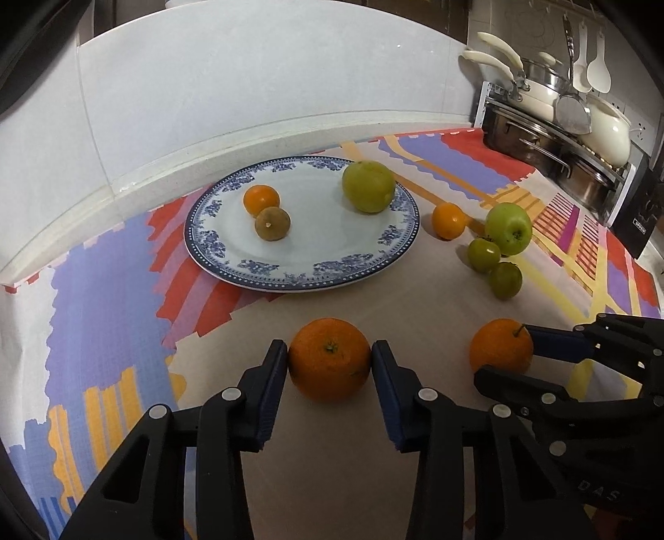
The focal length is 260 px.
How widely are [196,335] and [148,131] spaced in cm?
23.5

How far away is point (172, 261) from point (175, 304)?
0.168 feet

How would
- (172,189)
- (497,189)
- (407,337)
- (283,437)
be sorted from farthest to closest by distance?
(497,189) → (172,189) → (407,337) → (283,437)

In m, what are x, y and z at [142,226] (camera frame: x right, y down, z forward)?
(-0.207, -0.062, 0.223)

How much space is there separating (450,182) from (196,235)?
31.1cm

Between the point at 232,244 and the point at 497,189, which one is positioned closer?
the point at 232,244

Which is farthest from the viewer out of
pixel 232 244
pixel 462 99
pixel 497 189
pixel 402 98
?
pixel 462 99

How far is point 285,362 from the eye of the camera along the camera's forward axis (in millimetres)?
112

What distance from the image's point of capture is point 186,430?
6.1 centimetres

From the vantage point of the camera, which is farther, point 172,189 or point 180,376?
point 172,189

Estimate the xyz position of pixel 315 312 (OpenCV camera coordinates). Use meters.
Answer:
(-0.009, 0.019, 0.162)

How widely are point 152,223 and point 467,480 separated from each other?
0.346 metres

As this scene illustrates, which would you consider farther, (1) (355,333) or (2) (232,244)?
(2) (232,244)

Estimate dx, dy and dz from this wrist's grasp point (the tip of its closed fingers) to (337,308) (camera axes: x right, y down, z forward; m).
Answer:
(0.006, -0.018, 0.033)

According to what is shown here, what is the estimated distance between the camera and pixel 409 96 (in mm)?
352

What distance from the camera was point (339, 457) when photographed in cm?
10.4

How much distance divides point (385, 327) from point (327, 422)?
0.223 ft

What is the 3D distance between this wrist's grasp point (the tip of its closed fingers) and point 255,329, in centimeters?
5.1

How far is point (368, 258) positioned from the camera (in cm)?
18.2

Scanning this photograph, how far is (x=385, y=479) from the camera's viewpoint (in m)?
0.095

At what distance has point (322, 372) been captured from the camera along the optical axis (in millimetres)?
104

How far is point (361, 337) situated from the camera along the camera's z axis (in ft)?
0.386

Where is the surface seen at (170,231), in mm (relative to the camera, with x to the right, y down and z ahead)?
(-161, -52, 220)

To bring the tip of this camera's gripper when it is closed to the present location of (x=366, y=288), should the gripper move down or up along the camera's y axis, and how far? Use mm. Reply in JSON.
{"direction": "up", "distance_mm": 31}

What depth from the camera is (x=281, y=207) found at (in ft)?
0.788

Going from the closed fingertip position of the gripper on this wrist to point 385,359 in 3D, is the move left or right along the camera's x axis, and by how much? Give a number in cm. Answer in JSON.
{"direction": "right", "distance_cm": 2.3}

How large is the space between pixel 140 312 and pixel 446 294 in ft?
0.760
